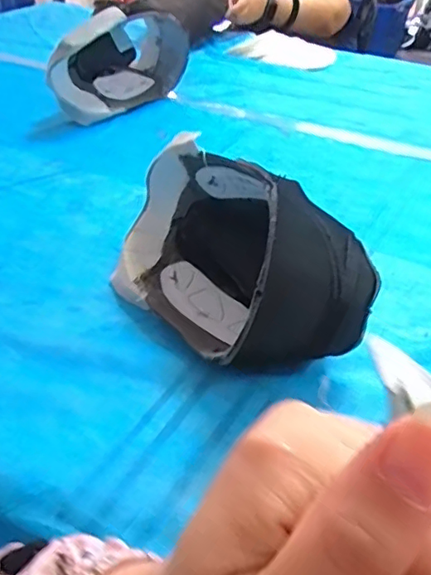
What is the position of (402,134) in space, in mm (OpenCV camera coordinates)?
(294, -240, 891)

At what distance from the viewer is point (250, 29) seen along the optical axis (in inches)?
53.36

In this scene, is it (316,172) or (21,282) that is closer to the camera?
(21,282)

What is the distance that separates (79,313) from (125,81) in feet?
1.88

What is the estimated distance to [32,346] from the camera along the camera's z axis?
49.1 cm

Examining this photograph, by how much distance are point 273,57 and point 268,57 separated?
1.2 cm

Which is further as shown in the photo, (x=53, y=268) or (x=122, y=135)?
(x=122, y=135)

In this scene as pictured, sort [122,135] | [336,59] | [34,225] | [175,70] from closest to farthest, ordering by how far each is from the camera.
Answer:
[34,225] → [122,135] → [175,70] → [336,59]

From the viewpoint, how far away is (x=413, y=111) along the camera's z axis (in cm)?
96.5

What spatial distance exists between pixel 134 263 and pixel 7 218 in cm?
22.5

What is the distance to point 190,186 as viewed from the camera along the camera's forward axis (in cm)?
56.9

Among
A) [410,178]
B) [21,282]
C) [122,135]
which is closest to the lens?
[21,282]

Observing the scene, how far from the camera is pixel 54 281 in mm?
571

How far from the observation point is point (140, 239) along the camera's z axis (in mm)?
592

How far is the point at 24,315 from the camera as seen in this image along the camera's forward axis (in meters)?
0.53

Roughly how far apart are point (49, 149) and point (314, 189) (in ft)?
1.34

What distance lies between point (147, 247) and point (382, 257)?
250 mm

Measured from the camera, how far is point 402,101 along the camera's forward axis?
100.4cm

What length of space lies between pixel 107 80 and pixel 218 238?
509 millimetres

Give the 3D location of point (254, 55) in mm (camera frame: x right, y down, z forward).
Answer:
(82, -493, 1218)

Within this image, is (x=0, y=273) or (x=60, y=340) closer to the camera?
(x=60, y=340)

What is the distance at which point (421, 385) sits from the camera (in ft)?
1.15

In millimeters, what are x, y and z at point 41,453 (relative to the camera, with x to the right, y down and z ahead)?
(-125, 120, 411)
